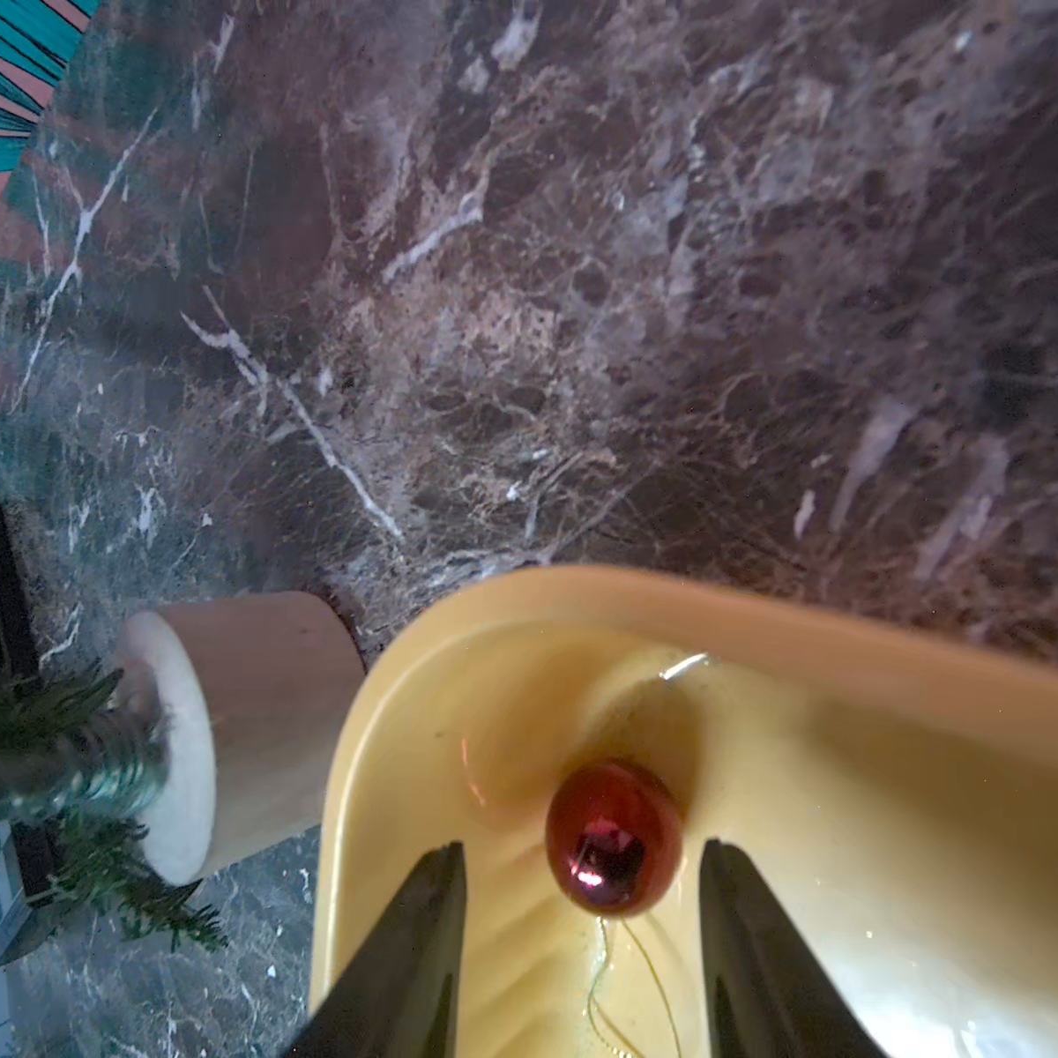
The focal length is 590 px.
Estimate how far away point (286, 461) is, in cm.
21.8
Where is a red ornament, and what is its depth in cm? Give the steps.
Position in the image: (613, 821)
Edge pixels: (546, 837), (681, 837)
Apparent size = 681 - 546 = 135 px
Real size ≈ 2.7 cm
Distance from the camera = focal length · real size / apparent size = 590 · 2.7 / 135 = 11.8 cm
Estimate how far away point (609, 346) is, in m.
0.136
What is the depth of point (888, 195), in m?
0.103
